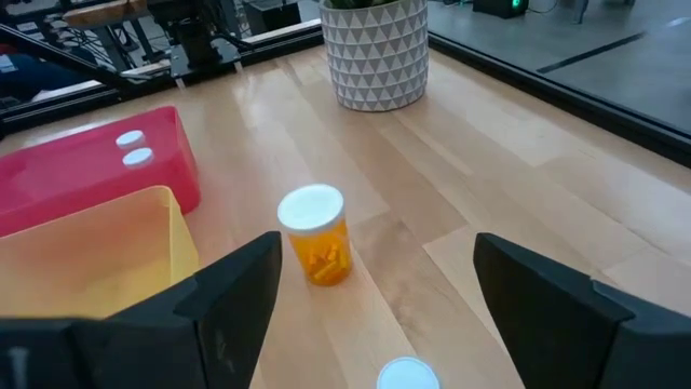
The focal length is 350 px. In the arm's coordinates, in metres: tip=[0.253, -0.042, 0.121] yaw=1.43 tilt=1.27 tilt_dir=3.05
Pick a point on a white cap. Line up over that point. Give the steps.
White cap: at (310, 206)
Going straight down, the gripper lands at: (394, 359)
Gap right in the picture ~ -0.044 m
Gap up in the picture ~ 0.103 m
Picture right, in the arm's axes = (cos(yaw), sin(yaw)) = (cos(1.43), sin(1.43)) = (0.140, 0.990)
Picture up, in the arm's axes = (-sin(yaw), cos(yaw)) = (-0.990, 0.140)
Move = gap right * picture right + gap up * picture up = -0.044 * (0.140, 0.990) + 0.103 * (-0.990, 0.140) = (-0.108, -0.029) m
Target = tip + move = (0.253, -0.042) + (-0.108, -0.029) = (0.145, -0.071) m
Distance to move = sqrt((-0.108)**2 + (-0.029)**2) = 0.112 m
Lined up before moving (within 0.02 m)? 0.112 >= 0.02, so no
